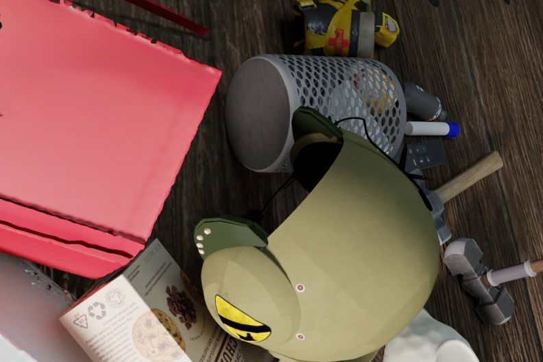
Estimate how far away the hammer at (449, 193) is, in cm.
107.0
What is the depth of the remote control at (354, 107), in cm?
95.3
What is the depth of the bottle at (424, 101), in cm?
108.1
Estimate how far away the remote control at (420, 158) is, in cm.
105.0
